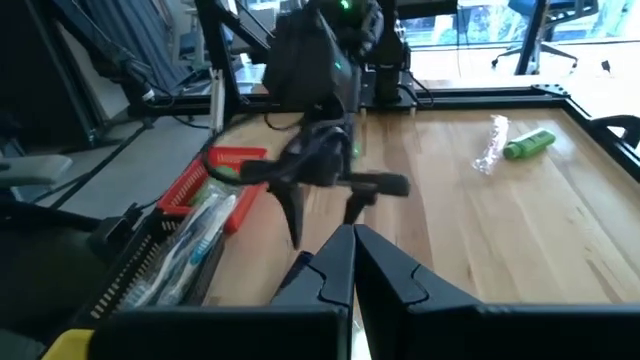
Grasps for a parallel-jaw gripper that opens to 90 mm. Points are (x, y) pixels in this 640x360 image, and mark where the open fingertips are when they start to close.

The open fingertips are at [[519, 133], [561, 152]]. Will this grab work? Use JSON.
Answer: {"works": true}

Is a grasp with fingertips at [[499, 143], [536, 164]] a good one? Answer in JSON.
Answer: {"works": true}

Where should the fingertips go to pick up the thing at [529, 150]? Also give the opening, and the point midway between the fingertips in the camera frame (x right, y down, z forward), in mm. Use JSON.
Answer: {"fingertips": [[500, 142], [552, 158]], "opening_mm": 84, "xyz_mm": [345, -51, 559]}

